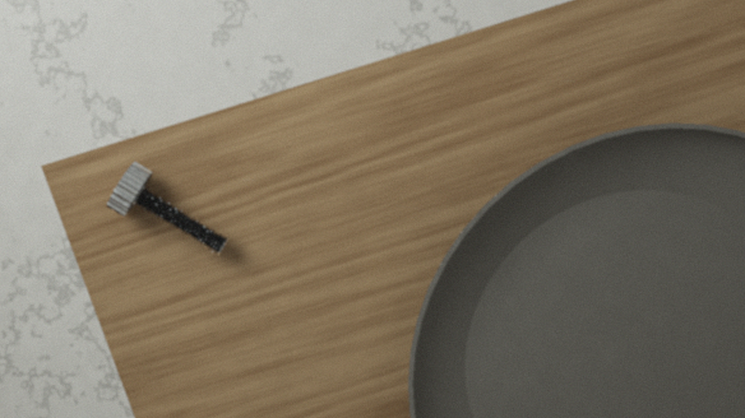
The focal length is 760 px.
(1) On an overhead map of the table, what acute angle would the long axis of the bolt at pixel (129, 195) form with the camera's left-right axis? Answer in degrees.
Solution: 33°
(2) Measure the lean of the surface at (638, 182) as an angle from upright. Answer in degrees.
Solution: 68°
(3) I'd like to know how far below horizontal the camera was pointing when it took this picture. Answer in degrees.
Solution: 79°
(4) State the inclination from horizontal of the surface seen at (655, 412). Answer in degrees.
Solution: 0°
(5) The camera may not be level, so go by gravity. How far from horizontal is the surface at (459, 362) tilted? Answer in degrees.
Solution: 21°
